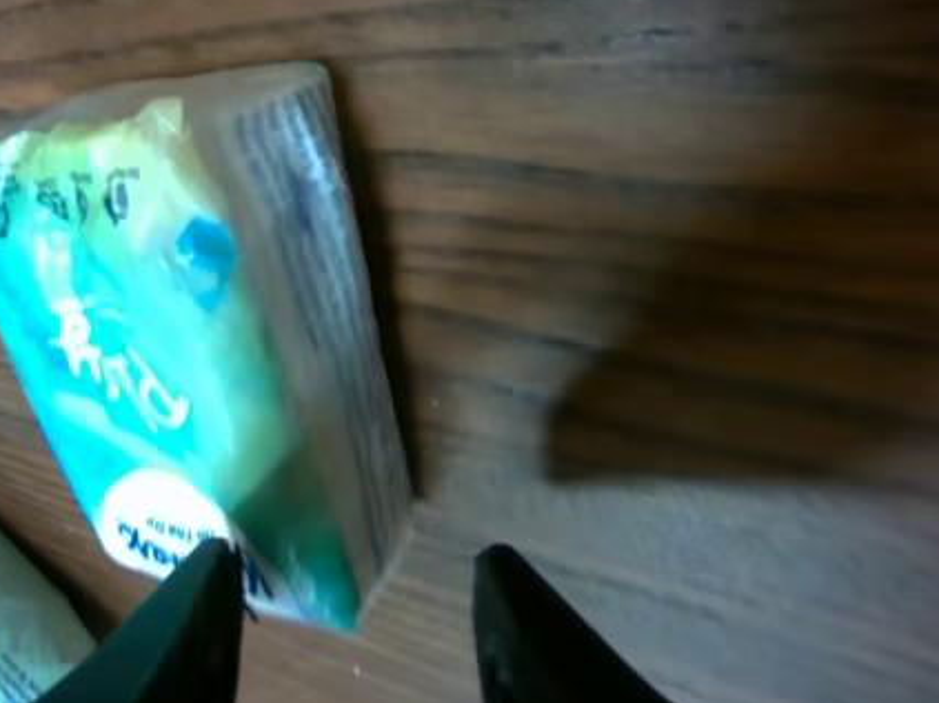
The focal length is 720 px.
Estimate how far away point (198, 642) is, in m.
0.073
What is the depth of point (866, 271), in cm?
7.4
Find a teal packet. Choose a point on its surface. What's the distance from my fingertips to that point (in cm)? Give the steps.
Where the fingertips would meet: pixel (362, 578), depth ≈ 9.5 cm
Teal packet: pixel (152, 207), depth ≈ 7.7 cm
Ahead = object depth - fingertip depth = 7.7 - 9.5 = -1.8 cm
Right of the fingertips ≈ -2.3 cm
Down from the fingertips ≈ -4.6 cm
Total distance = √(ahead² + right² + down²) = √((-1.8)² + (-2.3)² + (-4.6)²) = 5.4 cm
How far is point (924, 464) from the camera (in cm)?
7.9
